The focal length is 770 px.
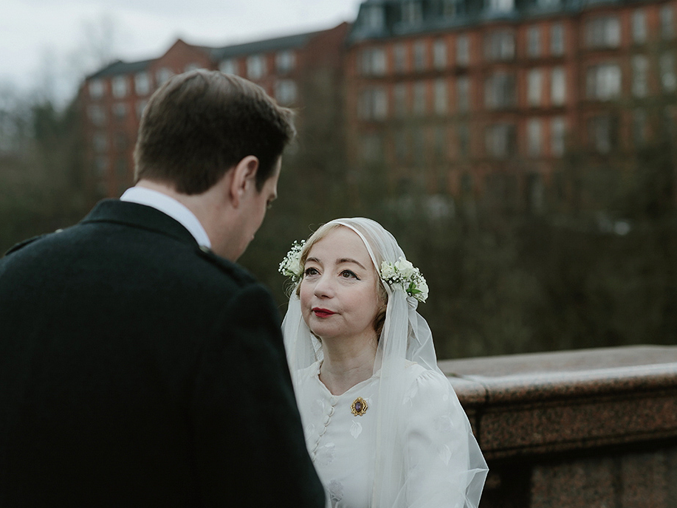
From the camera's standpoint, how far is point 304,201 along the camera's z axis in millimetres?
27973

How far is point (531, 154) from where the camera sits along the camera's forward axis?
44.4 m

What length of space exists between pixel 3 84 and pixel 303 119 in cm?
1182

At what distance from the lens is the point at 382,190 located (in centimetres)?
2892

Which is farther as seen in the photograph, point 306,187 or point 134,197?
point 306,187

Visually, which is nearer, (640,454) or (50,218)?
(640,454)

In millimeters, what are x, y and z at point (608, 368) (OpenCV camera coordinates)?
(1347, 569, 3758)

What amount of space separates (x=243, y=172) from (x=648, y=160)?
26.2 metres

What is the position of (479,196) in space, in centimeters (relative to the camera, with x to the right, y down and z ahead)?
(567, -230, 3060)

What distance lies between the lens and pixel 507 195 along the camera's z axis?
32.5m

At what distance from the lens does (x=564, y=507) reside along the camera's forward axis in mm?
3467

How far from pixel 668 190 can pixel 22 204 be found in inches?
823

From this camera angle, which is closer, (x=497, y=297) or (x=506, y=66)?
(x=497, y=297)

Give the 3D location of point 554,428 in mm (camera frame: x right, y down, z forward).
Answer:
(953, 772, 3339)

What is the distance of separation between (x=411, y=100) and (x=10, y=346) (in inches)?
1741

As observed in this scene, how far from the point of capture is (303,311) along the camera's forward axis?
8.23ft

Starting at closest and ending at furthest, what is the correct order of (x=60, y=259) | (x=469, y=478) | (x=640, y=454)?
(x=60, y=259) → (x=469, y=478) → (x=640, y=454)

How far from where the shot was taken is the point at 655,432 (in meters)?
3.55

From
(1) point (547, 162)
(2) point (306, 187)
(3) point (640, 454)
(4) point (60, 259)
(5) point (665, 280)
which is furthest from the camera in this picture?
(1) point (547, 162)

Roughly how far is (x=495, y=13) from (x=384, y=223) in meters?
25.0

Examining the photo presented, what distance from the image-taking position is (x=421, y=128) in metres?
34.4

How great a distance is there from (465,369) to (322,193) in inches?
1001

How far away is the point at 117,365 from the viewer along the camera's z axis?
1385 mm
